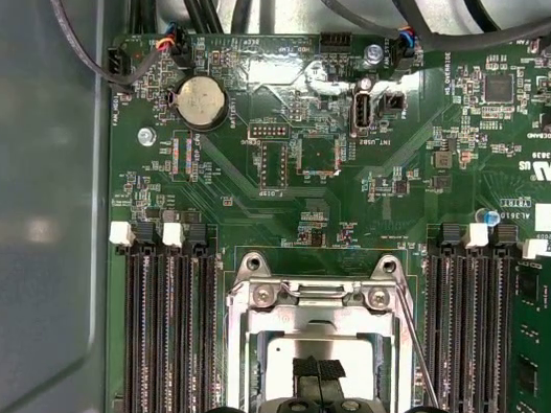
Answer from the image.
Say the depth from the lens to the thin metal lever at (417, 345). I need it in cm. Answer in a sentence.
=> The thin metal lever at (417, 345) has a depth from the camera of 16.4 cm.
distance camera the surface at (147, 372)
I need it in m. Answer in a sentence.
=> The surface at (147, 372) is at a depth of 0.172 m.
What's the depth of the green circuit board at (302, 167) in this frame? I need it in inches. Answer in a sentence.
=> The green circuit board at (302, 167) has a depth from the camera of 6.8 in.
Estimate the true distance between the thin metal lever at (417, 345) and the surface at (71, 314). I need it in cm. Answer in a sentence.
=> A straight line from the thin metal lever at (417, 345) to the surface at (71, 314) would be 13.5 cm long.
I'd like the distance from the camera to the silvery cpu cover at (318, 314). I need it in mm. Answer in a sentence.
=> The distance from the camera to the silvery cpu cover at (318, 314) is 163 mm.
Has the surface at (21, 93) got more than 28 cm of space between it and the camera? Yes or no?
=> No.
